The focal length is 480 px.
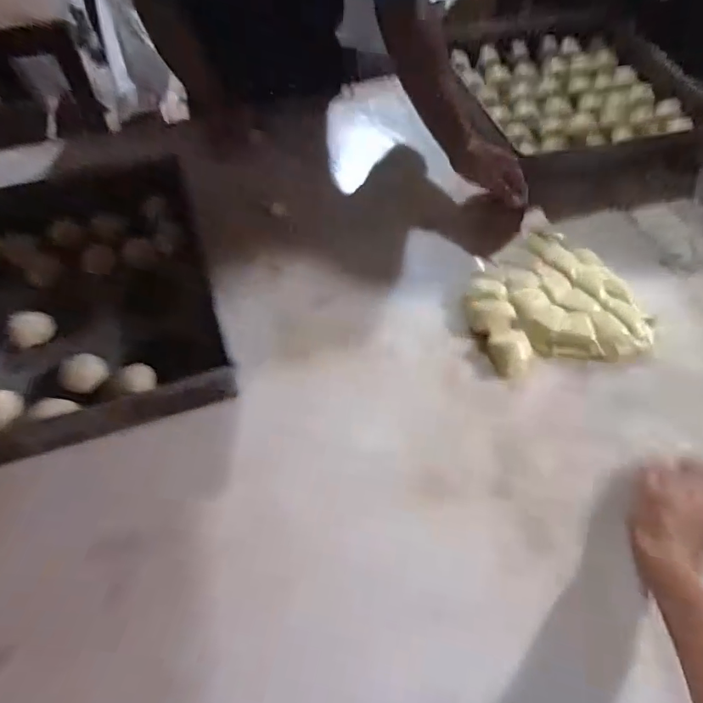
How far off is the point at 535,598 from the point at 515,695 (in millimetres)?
80

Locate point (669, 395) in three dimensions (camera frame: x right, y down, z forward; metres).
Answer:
(0.378, 0.052, 0.572)

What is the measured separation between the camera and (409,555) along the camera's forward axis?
1.604 ft

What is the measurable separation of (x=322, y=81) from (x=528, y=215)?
623mm

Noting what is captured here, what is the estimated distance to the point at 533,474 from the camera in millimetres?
529

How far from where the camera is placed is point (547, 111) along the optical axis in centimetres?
86.6

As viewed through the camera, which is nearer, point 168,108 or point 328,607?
point 328,607

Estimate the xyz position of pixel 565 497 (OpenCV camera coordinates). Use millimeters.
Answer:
(227, 154, 509)

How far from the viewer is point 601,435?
55.0cm

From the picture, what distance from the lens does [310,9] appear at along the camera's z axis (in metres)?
0.993

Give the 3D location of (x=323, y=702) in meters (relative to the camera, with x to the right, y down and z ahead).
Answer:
(-0.025, 0.312, 0.427)

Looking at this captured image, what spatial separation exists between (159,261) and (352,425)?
14.38 inches

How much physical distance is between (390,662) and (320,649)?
0.066 meters

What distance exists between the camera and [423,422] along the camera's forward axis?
578mm

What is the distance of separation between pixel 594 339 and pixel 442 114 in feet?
1.298

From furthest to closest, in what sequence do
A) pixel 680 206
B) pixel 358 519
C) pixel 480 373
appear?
pixel 680 206 → pixel 480 373 → pixel 358 519

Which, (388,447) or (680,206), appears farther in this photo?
(680,206)

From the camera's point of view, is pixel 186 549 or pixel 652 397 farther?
pixel 652 397

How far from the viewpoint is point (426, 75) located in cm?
70.6

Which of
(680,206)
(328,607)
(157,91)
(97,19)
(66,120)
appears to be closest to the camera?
(328,607)

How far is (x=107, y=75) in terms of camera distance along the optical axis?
7.170 ft

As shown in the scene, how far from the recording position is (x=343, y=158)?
2.748ft

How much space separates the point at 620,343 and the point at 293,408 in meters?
0.420
